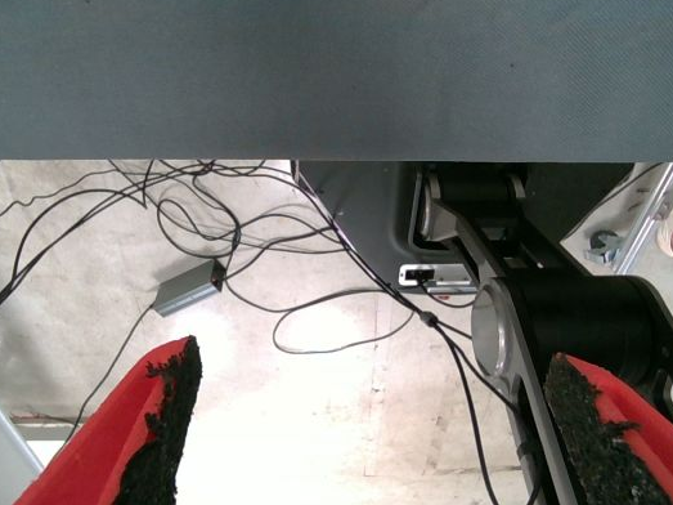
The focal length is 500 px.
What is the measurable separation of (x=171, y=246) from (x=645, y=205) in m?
1.226

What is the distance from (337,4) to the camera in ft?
0.578

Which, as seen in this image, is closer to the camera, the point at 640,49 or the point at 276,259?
the point at 640,49

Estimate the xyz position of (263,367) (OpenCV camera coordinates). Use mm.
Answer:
(-256, 401, 1749)

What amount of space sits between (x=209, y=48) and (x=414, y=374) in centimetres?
172.9

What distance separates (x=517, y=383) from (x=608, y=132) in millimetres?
339

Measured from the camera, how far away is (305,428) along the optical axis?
6.577ft

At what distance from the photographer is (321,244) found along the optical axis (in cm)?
140.5

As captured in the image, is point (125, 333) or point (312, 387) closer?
point (125, 333)

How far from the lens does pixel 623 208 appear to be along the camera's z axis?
130.9 cm

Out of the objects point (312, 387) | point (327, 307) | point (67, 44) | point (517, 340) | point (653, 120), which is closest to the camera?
point (67, 44)

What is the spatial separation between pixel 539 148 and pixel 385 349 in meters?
1.536

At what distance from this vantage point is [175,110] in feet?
0.651

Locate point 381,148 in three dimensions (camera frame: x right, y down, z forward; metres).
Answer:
(0.019, -0.045, 0.214)

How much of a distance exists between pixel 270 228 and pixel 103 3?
47.20 inches

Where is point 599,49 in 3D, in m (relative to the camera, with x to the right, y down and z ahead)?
(0.101, -0.078, 0.191)

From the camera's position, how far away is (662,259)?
1463 millimetres

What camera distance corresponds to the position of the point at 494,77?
0.197 metres

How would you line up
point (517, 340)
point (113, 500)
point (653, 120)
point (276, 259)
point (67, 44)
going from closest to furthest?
point (113, 500) → point (67, 44) → point (653, 120) → point (517, 340) → point (276, 259)

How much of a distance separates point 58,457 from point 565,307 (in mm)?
525

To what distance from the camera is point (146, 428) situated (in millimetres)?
73

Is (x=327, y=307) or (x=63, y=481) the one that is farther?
(x=327, y=307)

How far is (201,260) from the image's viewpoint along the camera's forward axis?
143.0 cm
